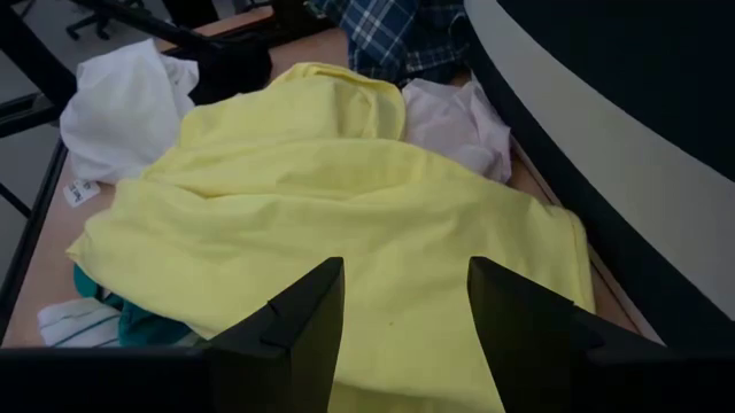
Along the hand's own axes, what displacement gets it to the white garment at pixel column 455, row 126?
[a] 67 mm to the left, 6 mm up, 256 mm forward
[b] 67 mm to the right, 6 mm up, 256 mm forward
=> [b]
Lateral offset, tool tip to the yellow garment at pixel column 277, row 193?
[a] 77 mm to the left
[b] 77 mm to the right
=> [a]
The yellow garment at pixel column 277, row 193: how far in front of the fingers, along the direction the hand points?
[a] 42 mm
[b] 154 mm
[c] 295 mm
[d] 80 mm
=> [b]
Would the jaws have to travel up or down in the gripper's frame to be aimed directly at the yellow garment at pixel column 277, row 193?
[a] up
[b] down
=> [b]
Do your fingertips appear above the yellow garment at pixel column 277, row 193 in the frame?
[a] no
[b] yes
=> [a]
